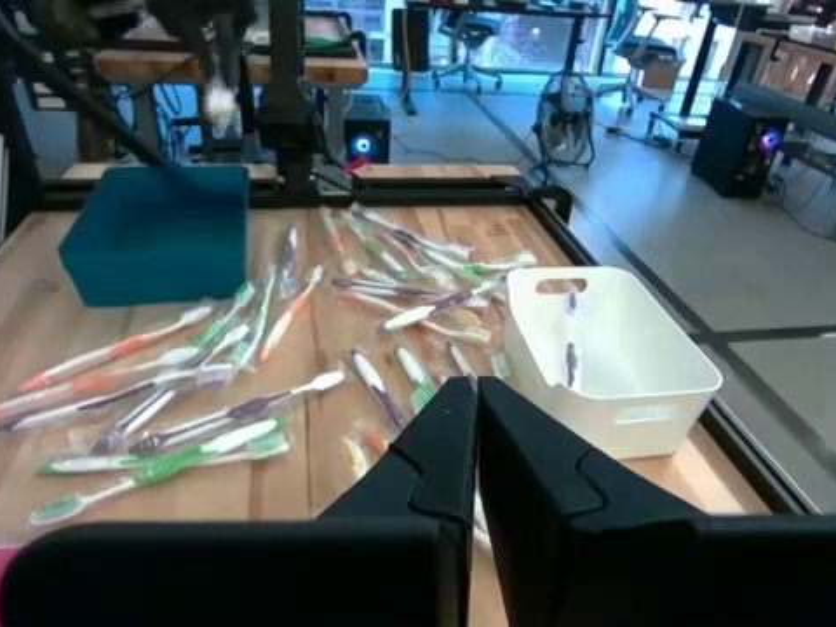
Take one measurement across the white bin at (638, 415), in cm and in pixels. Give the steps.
Actual span ≈ 20.7 cm
Edges: (509, 287), (695, 418)
Span in pixels = √((695 - 509)² + (418 - 287)²) = 228 px
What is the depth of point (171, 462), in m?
0.432
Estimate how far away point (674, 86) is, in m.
4.291
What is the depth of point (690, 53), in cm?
424.2
